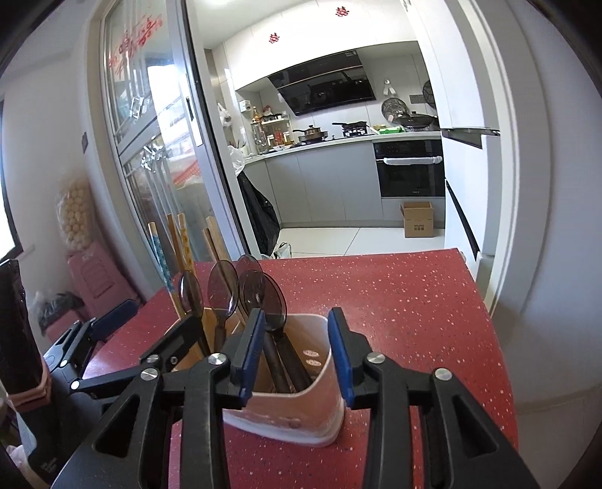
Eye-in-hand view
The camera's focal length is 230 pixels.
Please estimate how far pixel (253, 143) lies from pixel (463, 222). [centimetres] Number only.
221.4
Estimate the true distance between pixel (367, 268) and pixel (263, 172). [centimetres] Number only.
196.4
Which is nearer to us in this shot, pixel (330, 105) or pixel (463, 222)?
pixel (463, 222)
Camera distance of pixel (253, 143), in centimetres? Number only.
225.4
distance from pixel (347, 346) to pixel (469, 326), in centimetres? Number only.
29.0
